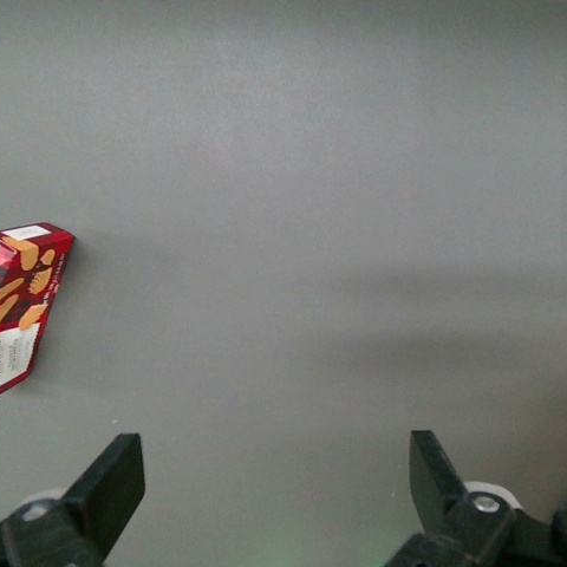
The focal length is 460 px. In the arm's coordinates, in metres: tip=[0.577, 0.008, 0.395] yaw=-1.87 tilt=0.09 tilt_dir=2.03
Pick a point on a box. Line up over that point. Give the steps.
Box: at (18, 262)
Spot straight below the gripper: (316, 258)
Gap right in the picture ≈ -0.307 m
Gap up in the picture ≈ 0.012 m
Picture right, in the arm's axes = (cos(yaw), sin(yaw)) = (cos(-1.87), sin(-1.87)) = (-0.295, -0.956)
Picture up, in the arm's axes = (-sin(yaw), cos(yaw)) = (0.956, -0.295)
Move = gap right · picture right + gap up · picture up = -0.307 · (-0.295, -0.956) + 0.012 · (0.956, -0.295) = (0.102, 0.290) m
Target = tip + move = (0.577, 0.008) + (0.102, 0.290) = (0.679, 0.298) m
Length of the move = √(0.102² + 0.290²) = 0.307 m
Lined up before the move (within 0.02 m)? 0.307 ≥ 0.02, so no
